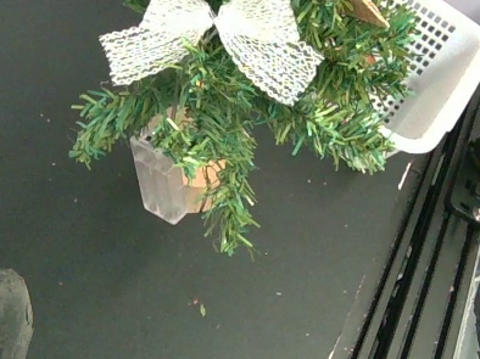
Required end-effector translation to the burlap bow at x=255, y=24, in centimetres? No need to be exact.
Roughly 0cm left, 2cm up and 16cm forward.

